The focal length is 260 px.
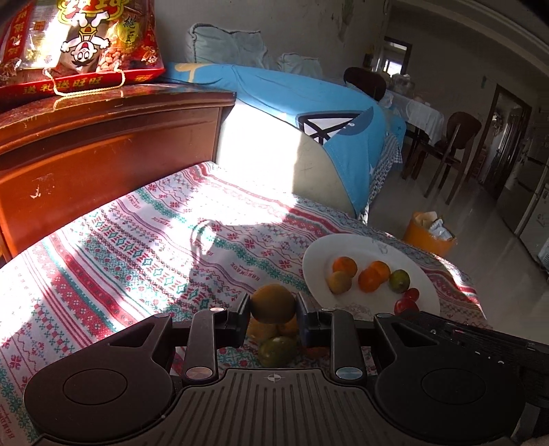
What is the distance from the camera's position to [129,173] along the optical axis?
34.4 cm

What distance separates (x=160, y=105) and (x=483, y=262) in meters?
1.903

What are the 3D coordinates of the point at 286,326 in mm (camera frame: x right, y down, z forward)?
(10, 83, 230)

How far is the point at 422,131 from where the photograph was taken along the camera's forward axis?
83.22 inches

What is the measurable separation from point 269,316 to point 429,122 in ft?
8.403

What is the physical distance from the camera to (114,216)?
0.313 metres

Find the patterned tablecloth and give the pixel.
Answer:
[137,247]

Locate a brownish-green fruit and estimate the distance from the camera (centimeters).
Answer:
[273,303], 13.9 centimeters

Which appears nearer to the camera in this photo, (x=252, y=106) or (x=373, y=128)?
(x=373, y=128)

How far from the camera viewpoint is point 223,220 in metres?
0.377

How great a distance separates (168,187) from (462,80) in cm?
491.4

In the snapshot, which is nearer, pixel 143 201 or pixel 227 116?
pixel 143 201

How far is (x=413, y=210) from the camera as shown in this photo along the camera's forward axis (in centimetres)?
161.2

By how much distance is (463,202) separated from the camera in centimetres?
230.5

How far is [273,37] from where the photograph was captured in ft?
3.210

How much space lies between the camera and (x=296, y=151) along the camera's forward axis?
1.510 ft

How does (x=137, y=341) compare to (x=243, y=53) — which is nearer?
(x=137, y=341)

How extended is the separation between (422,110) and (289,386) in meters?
2.621

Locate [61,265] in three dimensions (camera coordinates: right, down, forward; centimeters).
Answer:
(-25.0, 3.2, 22.1)
